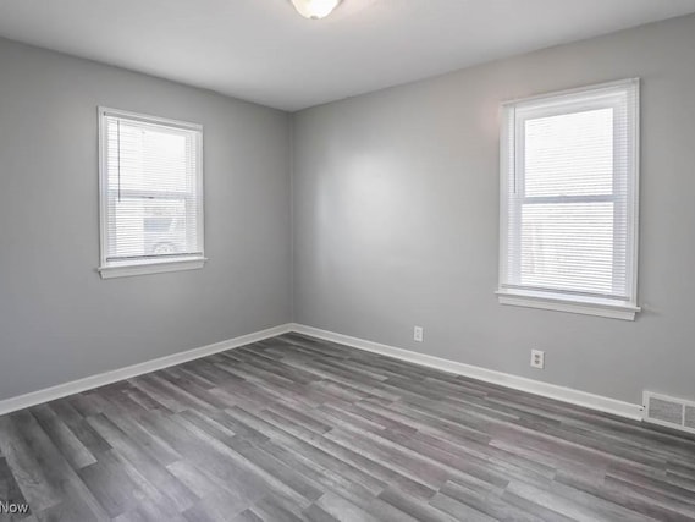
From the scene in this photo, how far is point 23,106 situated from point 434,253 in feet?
10.6

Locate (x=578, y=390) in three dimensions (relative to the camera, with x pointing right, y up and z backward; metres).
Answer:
(1.64, -0.92, -2.98)

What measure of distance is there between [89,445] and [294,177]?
3233 mm

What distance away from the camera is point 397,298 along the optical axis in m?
3.98

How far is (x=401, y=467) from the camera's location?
2243mm

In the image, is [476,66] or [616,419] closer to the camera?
[616,419]

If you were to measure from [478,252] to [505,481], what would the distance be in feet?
5.80

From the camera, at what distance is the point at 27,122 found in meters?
2.95

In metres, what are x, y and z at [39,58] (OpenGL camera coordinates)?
(-2.16, 1.42, -2.99)

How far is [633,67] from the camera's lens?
2.68 meters

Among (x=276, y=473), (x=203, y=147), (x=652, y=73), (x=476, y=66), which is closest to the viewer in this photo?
(x=276, y=473)

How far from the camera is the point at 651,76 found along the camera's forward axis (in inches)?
103

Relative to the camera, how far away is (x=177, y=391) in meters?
3.26

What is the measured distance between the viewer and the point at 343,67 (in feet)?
11.2

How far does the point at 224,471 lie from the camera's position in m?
2.22

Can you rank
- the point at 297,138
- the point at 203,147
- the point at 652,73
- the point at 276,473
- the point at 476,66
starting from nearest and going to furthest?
the point at 276,473
the point at 652,73
the point at 476,66
the point at 203,147
the point at 297,138

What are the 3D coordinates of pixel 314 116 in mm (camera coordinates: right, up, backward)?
(-354, 1552, -4559)

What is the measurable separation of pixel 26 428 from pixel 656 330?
13.3ft

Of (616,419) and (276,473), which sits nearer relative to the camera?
(276,473)

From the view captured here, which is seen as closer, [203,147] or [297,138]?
[203,147]

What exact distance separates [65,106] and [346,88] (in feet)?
7.44

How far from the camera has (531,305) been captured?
316 cm

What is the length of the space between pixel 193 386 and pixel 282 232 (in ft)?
6.66
